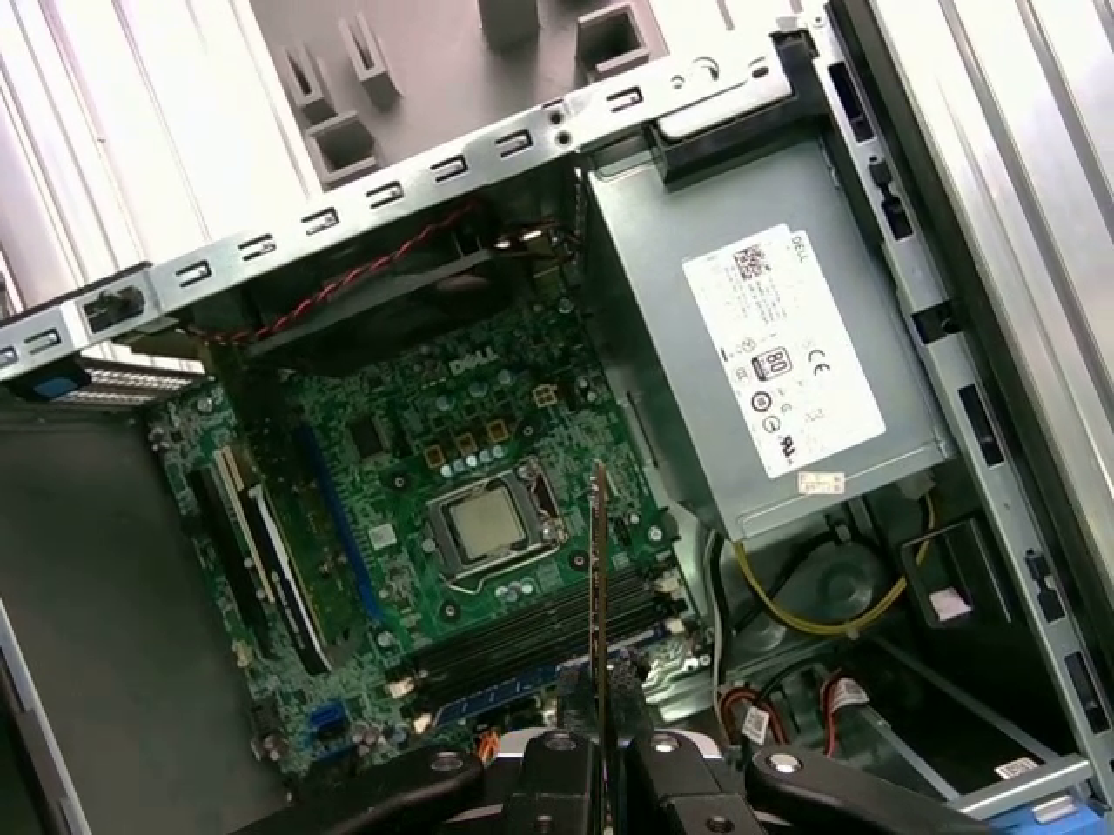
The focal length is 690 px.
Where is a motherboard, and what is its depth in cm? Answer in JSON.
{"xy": [385, 514], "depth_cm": 37.3}
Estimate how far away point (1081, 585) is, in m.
0.213
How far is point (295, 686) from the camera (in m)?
0.371
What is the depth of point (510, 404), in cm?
37.2
